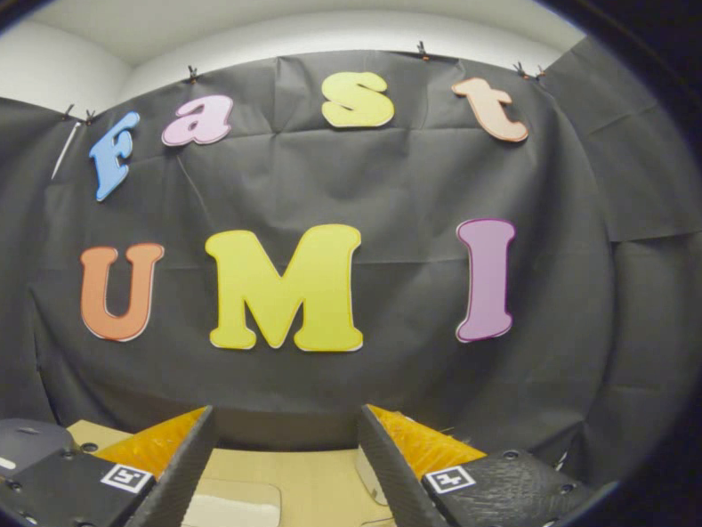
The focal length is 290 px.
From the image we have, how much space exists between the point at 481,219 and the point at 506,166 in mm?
198

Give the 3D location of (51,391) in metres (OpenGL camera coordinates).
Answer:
(-1.116, -0.514, -0.544)

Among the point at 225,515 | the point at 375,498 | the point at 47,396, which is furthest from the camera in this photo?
the point at 47,396

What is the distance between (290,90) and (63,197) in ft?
3.004

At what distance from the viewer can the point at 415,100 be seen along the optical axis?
69.8 centimetres

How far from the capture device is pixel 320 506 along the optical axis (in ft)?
1.321

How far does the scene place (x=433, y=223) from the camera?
0.650 meters

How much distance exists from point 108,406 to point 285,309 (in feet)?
2.319

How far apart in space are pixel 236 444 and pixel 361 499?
15.16 inches

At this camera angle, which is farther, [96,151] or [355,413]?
[96,151]

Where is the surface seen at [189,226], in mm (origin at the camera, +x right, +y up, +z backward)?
(-396, 119, -651)

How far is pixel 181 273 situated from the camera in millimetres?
632

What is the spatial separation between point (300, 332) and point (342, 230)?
0.268 metres

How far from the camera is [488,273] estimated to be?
0.625m

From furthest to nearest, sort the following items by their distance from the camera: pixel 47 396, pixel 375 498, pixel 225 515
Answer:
pixel 47 396 → pixel 375 498 → pixel 225 515

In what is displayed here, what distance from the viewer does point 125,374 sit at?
57.7cm

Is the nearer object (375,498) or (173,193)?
(375,498)

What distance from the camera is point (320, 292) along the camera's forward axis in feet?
2.028

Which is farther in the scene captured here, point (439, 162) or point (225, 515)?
point (439, 162)

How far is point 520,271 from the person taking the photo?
0.633m

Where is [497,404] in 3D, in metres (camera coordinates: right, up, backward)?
(0.425, -0.396, -0.633)

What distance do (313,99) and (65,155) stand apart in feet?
3.499

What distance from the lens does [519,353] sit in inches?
24.92
